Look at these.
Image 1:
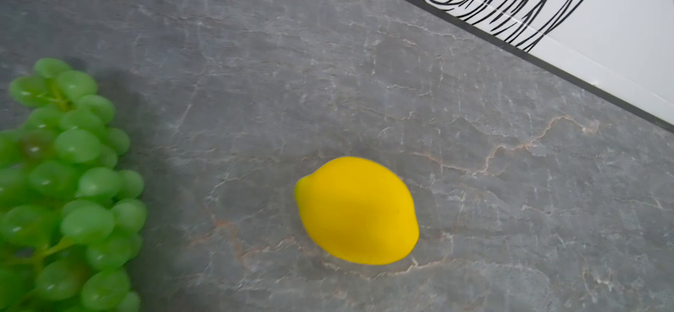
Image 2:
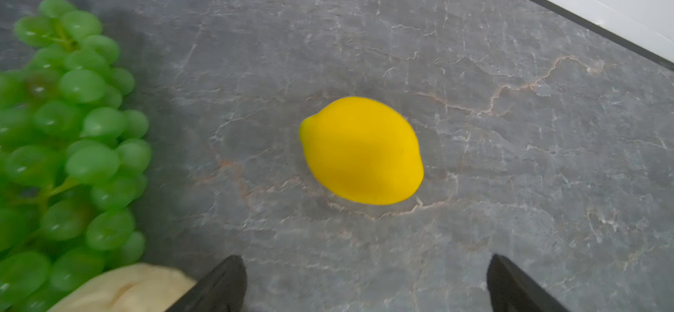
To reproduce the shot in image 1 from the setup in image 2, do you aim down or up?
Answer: Up.
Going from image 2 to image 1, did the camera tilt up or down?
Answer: Up.
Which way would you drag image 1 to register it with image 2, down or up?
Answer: Up.
